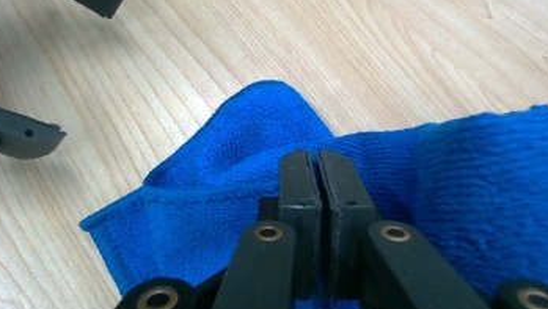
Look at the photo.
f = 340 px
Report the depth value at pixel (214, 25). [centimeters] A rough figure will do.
20 cm
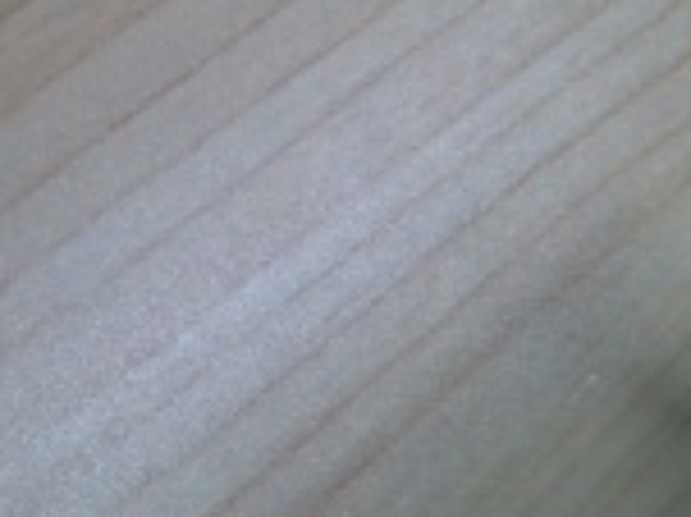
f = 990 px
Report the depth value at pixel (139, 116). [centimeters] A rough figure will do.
11 cm
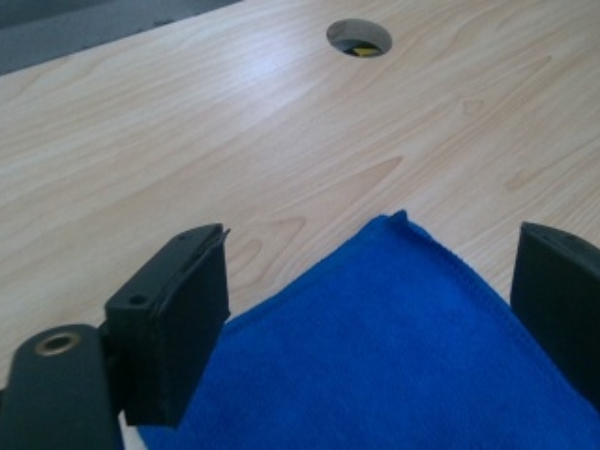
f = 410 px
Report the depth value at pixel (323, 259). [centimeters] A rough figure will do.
19 cm
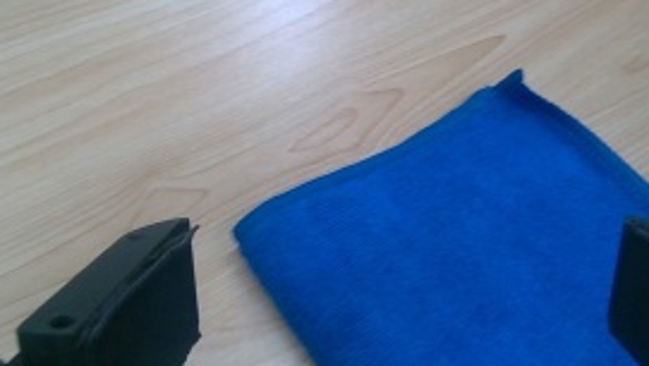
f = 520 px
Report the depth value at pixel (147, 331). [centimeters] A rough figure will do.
8 cm
